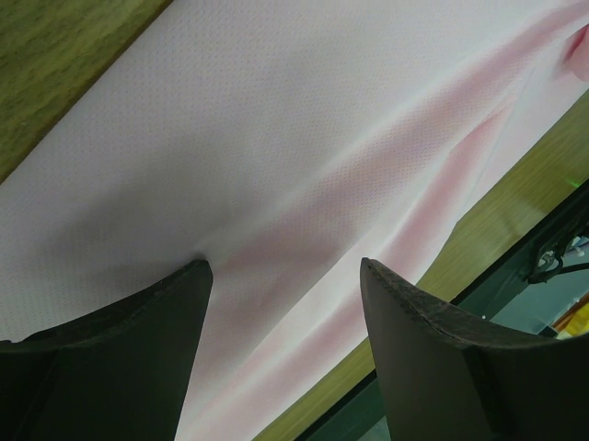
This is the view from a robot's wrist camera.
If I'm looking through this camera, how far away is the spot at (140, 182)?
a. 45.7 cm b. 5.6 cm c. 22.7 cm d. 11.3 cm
d
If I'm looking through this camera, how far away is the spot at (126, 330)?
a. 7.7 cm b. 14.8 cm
a
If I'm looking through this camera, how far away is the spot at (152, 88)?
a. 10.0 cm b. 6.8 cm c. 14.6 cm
a
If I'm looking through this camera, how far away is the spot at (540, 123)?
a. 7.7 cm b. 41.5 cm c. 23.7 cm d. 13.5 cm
c
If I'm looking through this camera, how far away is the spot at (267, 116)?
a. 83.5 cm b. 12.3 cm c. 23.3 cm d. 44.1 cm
b
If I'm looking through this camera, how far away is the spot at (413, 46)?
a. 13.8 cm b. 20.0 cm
a
